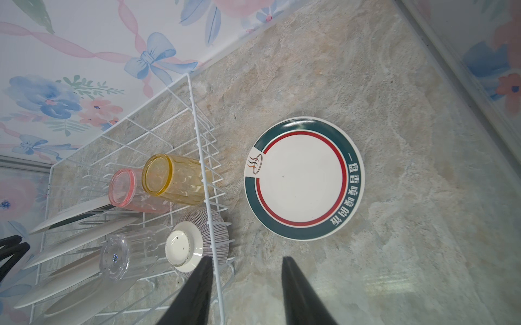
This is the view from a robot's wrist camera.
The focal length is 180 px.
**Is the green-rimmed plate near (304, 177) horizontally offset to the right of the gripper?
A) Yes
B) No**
A) Yes

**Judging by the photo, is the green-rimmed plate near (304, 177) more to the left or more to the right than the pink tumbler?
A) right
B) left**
A) right

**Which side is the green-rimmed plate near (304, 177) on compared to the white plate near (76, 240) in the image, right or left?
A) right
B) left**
A) right

